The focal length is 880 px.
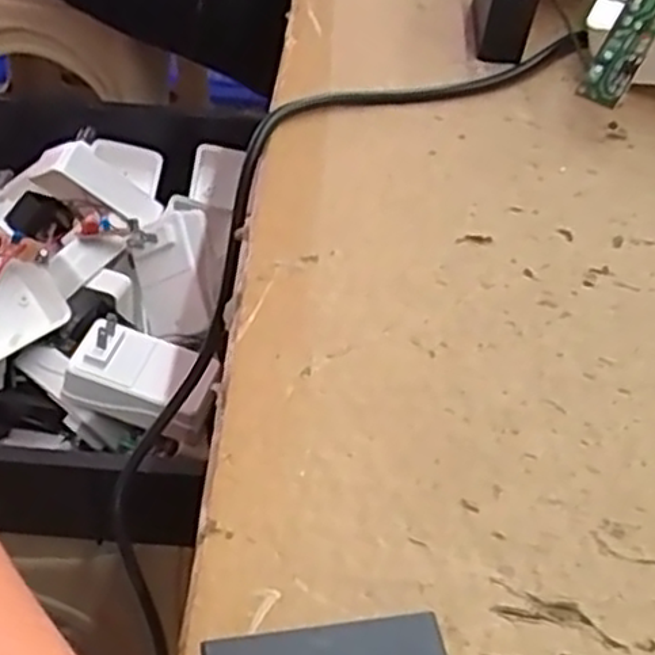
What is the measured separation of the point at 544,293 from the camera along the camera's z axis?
0.907 ft

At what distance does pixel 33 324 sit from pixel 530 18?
37.7 centimetres

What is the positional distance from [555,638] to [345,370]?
8.8 cm

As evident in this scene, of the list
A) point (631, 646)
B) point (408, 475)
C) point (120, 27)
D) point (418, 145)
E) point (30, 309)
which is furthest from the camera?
point (120, 27)

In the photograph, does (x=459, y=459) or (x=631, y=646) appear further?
(x=459, y=459)

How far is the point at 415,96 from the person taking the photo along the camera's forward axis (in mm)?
343

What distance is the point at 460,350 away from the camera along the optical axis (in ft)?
0.840

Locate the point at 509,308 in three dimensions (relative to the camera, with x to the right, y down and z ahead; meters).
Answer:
(0.055, -0.005, 0.272)

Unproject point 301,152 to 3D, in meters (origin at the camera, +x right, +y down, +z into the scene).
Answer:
(-0.009, -0.061, 0.316)

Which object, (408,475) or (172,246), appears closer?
(408,475)

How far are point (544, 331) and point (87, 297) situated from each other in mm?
383

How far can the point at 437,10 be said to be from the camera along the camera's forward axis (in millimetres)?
400

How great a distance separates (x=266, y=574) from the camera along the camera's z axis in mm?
201

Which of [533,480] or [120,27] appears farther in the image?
[120,27]

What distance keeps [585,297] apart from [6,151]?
57.9cm

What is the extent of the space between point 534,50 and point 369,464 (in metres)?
0.211

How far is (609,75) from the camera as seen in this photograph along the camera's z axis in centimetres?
32.6

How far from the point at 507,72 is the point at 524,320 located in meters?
0.134

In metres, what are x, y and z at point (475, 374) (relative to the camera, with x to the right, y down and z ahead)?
(0.041, 0.014, 0.251)

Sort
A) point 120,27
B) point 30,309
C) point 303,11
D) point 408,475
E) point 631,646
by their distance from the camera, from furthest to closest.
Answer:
1. point 120,27
2. point 30,309
3. point 303,11
4. point 408,475
5. point 631,646

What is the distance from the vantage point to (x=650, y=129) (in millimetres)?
348

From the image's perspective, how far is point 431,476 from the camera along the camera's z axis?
225mm

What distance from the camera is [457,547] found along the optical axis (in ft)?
0.694
